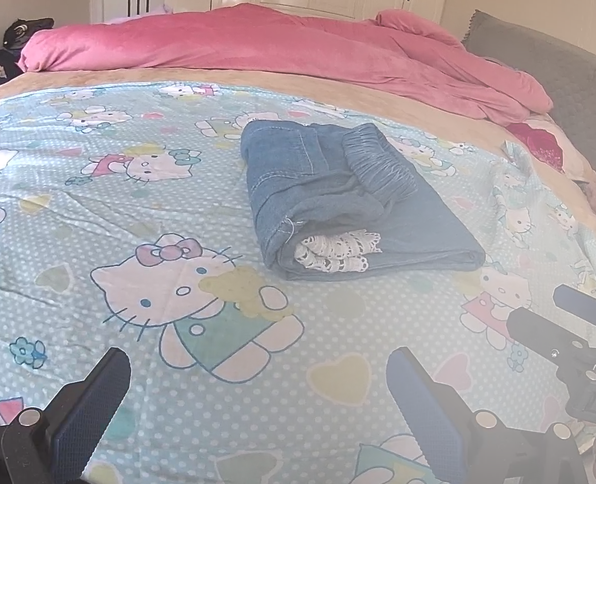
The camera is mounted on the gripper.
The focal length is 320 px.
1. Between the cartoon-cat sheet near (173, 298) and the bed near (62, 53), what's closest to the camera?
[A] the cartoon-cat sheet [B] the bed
A
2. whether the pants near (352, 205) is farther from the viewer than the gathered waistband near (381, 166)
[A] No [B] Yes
A
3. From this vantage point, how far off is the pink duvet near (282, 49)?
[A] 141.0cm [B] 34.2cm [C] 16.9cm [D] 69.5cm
D
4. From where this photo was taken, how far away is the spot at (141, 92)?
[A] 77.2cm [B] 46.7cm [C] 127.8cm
B
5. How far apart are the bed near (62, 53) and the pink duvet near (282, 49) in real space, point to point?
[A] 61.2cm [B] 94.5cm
A
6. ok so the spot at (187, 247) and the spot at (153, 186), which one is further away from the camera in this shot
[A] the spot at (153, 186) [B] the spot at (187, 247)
A
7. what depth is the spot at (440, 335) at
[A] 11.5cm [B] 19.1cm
B
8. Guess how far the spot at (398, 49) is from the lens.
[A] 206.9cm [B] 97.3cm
B
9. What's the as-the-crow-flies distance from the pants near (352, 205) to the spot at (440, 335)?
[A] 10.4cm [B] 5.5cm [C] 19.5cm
A
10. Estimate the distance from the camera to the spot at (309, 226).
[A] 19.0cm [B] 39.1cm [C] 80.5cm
A
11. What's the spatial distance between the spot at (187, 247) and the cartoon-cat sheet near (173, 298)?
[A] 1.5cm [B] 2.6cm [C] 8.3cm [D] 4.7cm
D
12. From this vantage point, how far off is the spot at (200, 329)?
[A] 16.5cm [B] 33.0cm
A
